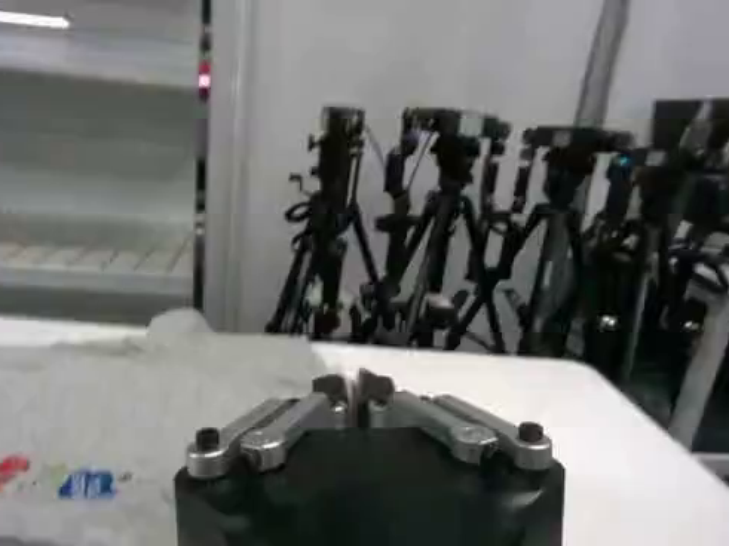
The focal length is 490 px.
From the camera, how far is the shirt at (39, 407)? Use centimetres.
About 38.2 cm.

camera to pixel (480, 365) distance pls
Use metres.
About 0.545 m.

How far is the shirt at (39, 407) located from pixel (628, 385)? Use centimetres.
About 124.5 cm.

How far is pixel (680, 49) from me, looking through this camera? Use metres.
About 1.587 m.

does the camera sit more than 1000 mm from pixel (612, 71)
Yes.

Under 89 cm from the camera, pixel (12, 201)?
No.

